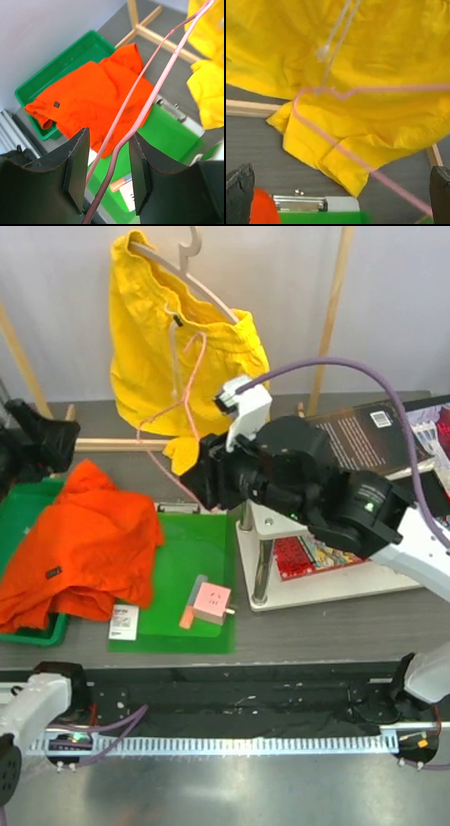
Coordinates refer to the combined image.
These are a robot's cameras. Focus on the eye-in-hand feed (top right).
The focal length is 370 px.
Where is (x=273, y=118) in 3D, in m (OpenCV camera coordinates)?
(-0.114, 0.011, 0.670)

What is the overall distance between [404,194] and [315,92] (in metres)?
0.255

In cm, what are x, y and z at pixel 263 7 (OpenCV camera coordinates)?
(-12.8, -18.1, 65.4)

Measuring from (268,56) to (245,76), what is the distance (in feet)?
0.190

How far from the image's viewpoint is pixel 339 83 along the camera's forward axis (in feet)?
2.004

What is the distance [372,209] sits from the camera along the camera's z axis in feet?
2.168

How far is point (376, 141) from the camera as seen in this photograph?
622 mm

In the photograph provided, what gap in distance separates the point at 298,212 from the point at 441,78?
31.1 cm

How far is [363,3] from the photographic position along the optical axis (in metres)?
0.498

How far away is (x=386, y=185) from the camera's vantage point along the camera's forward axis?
70.0 centimetres

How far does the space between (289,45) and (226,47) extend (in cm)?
11.2

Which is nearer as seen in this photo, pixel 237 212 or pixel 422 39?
pixel 237 212

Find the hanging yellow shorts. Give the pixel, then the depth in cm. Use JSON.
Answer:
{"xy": [287, 7], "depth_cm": 60.7}

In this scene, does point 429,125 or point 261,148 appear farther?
point 261,148

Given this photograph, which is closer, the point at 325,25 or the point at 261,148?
the point at 325,25

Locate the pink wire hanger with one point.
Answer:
[429, 87]

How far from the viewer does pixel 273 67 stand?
74.1 cm

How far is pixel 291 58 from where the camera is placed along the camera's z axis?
2.345ft

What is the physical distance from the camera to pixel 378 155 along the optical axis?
637 mm
